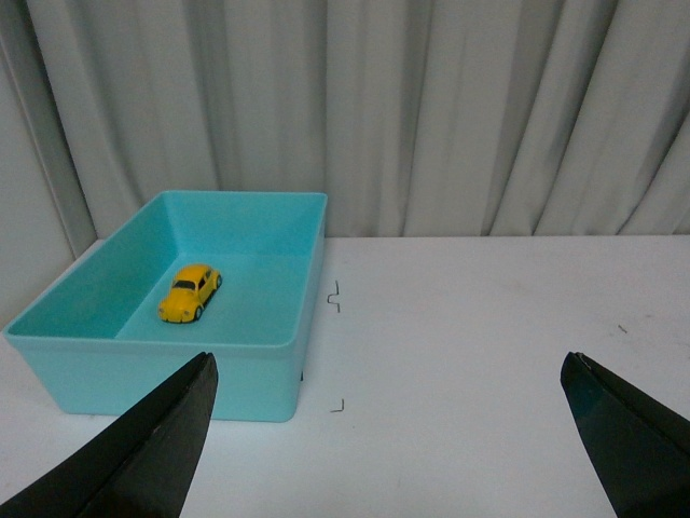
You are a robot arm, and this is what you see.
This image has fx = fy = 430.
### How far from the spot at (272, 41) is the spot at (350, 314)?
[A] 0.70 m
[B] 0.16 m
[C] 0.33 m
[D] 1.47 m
C

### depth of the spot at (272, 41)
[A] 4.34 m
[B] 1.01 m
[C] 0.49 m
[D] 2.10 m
C

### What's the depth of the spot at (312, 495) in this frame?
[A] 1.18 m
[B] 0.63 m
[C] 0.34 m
C

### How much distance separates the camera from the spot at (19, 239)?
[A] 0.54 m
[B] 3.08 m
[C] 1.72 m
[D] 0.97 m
A

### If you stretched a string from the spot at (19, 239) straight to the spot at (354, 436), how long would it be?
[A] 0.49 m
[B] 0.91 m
A

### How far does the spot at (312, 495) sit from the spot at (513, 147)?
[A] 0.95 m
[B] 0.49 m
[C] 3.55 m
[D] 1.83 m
B

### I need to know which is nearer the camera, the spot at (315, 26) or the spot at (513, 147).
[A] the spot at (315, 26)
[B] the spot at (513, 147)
A

